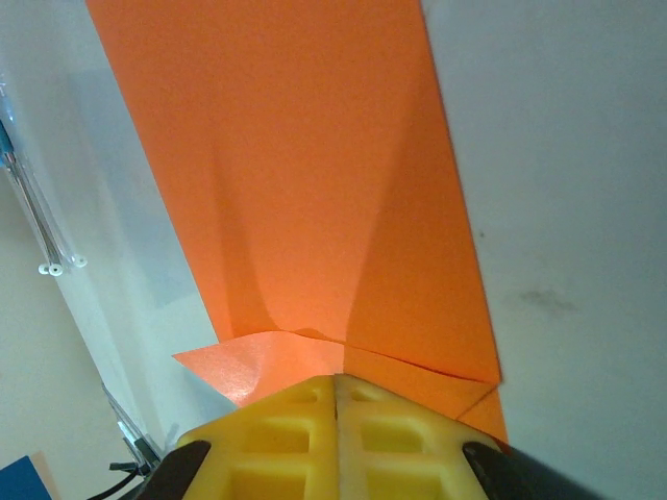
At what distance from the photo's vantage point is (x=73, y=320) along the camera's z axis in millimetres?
644

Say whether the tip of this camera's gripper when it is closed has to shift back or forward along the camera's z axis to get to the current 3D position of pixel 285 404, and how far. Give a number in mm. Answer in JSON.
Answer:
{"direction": "back", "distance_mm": 18}

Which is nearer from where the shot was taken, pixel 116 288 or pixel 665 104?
pixel 665 104

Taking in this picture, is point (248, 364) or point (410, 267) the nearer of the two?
point (410, 267)

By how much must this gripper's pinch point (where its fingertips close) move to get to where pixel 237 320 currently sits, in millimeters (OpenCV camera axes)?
(-30, -12, 31)

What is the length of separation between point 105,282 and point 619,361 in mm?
304

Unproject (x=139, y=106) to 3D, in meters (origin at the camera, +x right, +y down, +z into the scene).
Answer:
(-0.057, -0.043, 0.121)

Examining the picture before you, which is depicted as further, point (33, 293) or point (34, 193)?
point (33, 293)

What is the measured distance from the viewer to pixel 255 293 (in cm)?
10.8

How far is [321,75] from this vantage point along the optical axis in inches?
2.48

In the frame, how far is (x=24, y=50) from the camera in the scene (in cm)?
21.0

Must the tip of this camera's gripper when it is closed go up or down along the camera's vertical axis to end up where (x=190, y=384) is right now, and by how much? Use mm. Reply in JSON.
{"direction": "down", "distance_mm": 36}

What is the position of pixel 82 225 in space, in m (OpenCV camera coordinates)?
(-0.165, -0.016, 0.270)

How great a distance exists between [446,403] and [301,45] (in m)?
0.064

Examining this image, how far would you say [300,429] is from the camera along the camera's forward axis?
71mm

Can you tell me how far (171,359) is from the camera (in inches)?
8.60

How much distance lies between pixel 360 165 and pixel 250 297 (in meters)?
0.060

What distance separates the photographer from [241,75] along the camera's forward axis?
7.8 centimetres

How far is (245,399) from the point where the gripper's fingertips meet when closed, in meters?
0.048

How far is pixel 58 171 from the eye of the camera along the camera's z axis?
264 mm

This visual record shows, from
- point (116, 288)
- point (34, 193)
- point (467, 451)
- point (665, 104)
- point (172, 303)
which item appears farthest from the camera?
point (34, 193)

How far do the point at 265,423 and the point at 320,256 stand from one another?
32 mm

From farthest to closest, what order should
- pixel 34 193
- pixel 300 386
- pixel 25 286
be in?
pixel 25 286 > pixel 34 193 > pixel 300 386

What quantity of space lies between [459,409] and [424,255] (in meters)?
0.028

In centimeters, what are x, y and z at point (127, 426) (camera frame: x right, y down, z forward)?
(-29.1, 25.2, 58.0)

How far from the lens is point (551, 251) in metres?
0.048

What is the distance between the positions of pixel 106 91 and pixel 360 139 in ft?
0.384
